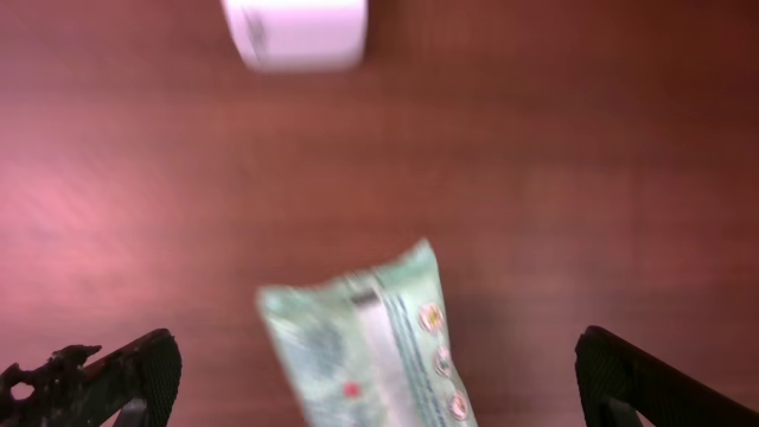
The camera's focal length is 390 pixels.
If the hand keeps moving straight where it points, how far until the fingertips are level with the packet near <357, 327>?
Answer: approximately 5.8 cm
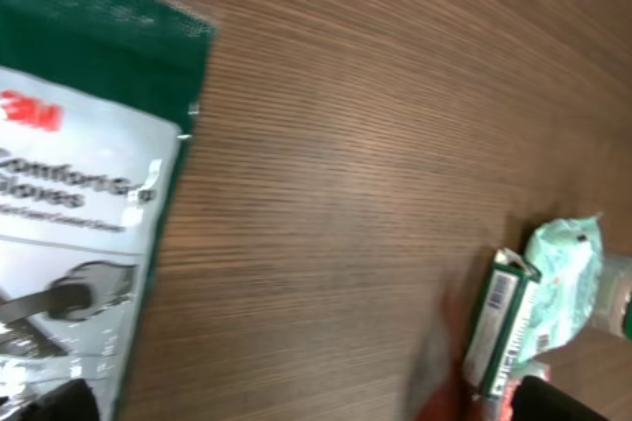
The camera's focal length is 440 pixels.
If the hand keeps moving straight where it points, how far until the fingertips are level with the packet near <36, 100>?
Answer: approximately 6.1 cm
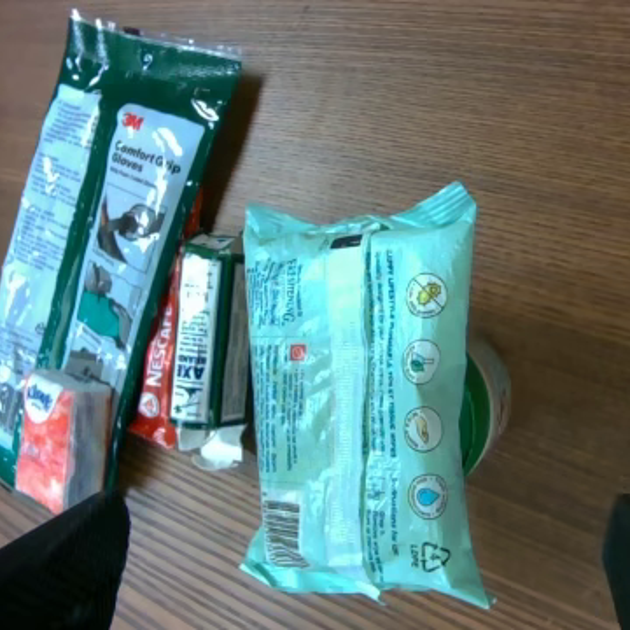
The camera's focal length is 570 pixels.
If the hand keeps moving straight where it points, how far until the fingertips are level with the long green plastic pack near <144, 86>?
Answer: approximately 27.6 cm
